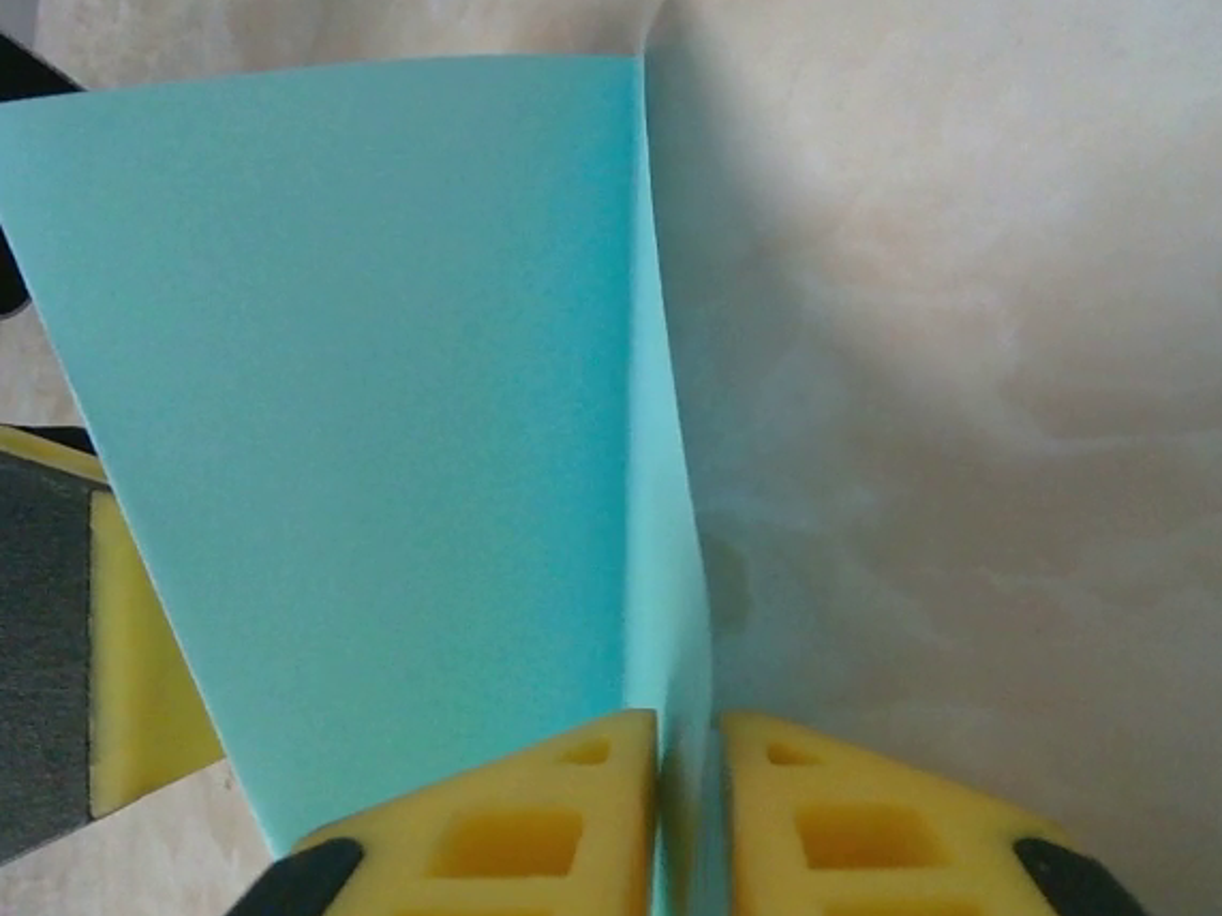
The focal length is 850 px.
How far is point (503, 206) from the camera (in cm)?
11.3
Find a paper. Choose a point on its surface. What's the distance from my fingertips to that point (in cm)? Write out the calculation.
Where the fingertips would meet: pixel (691, 753), depth ≈ 9.3 cm
Paper: pixel (349, 298), depth ≈ 10.9 cm
Forward = object depth − fingertip depth = 10.9 − 9.3 = 1.6 cm
Right of the fingertips ≈ -4.4 cm
Down from the fingertips ≈ -5.3 cm
Total distance = √(forward² + right² + down²) = √(1.6² + (-4.4)² + (-5.3)²) = 7.1 cm
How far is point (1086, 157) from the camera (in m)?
0.084
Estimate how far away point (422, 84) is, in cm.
11.0
